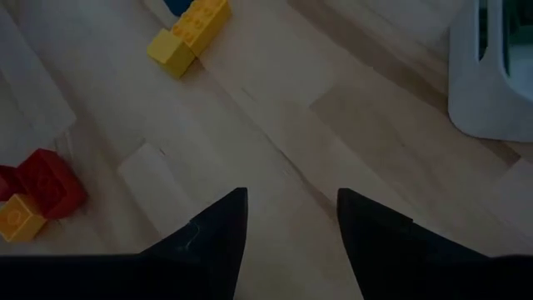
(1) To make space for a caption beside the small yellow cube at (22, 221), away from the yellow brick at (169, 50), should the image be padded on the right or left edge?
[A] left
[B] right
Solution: A
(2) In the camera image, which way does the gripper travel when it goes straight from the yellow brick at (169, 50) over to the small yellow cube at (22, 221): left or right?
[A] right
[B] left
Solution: B
